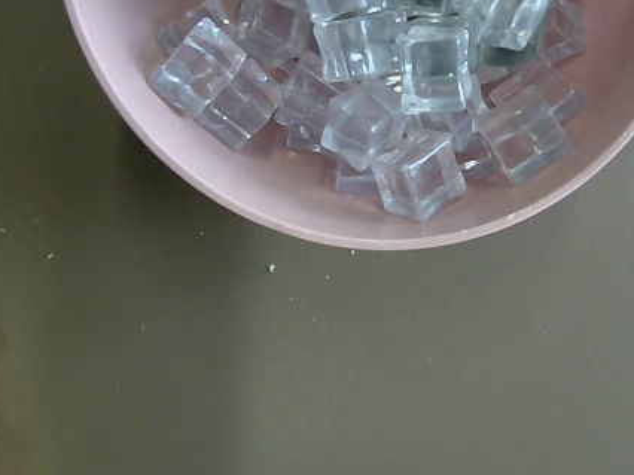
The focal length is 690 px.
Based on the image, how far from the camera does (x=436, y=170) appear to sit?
0.757ft

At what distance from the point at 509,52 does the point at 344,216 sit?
7.9 centimetres

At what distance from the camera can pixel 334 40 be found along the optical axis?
22.1 centimetres

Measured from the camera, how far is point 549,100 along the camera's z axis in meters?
0.233

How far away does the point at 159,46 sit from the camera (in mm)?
252

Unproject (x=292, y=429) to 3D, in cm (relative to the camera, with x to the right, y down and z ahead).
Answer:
(-1.1, 9.0, 33.3)

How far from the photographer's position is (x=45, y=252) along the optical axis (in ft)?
1.061

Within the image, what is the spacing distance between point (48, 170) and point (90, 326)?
73 millimetres

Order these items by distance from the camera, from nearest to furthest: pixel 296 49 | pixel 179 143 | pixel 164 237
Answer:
pixel 179 143 → pixel 296 49 → pixel 164 237

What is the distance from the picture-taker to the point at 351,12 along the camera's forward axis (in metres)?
0.218

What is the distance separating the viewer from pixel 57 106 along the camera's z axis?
0.313 m

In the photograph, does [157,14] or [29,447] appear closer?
[157,14]

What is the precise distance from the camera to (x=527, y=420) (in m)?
0.327

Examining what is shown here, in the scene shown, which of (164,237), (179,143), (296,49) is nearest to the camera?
(179,143)

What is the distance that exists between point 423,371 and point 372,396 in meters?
0.027

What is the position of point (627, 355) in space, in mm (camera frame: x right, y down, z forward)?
(147, 56, 320)

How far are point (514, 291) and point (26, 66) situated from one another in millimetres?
242

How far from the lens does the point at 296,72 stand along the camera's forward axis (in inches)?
9.82

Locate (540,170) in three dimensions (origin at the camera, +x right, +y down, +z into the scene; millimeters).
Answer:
(77, -23, 230)

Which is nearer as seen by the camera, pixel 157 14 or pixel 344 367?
pixel 157 14

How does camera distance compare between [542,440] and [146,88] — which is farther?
[542,440]

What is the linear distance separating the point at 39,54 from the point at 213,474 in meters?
0.208
